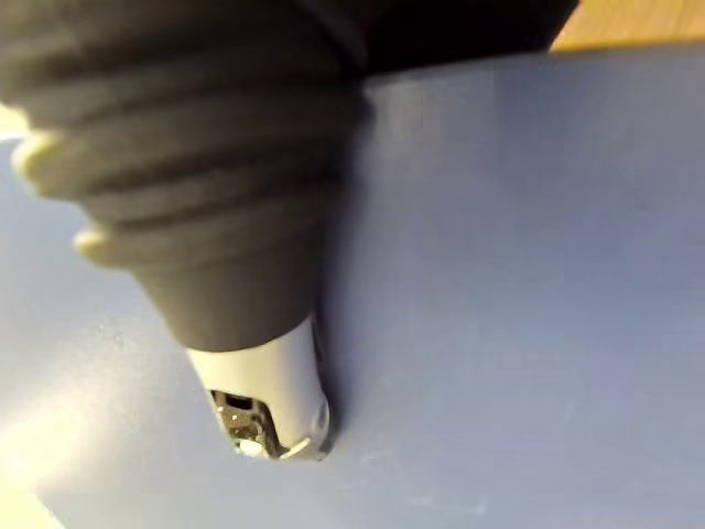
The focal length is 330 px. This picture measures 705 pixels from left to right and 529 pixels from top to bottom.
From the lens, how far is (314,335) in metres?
0.125

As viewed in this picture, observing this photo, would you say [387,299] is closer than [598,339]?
No

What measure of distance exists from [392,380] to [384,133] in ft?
0.350

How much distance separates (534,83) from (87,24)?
86mm

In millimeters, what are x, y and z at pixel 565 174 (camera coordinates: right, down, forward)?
(51, -24, 76)

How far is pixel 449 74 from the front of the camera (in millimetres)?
76

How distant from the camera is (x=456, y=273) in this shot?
96 mm

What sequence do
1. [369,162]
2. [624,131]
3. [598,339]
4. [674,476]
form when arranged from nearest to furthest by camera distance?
[624,131] < [598,339] < [369,162] < [674,476]

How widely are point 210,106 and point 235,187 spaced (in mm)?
18

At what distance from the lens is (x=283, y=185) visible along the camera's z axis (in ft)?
0.244

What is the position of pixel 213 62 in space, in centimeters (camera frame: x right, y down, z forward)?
(-2.6, -4.3, 6.6)

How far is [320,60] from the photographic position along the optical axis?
0.243 ft

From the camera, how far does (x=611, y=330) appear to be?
0.292 ft

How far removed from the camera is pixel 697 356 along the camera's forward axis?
0.274ft

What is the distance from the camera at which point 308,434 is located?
11.6cm

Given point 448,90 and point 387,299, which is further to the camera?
point 387,299

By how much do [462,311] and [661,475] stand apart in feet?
0.421

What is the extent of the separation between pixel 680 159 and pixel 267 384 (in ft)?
0.371

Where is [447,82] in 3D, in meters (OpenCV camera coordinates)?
(0.025, -0.046, 0.078)

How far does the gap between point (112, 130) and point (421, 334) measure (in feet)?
0.391

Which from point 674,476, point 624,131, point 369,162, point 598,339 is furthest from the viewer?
point 674,476

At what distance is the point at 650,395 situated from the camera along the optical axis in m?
0.091
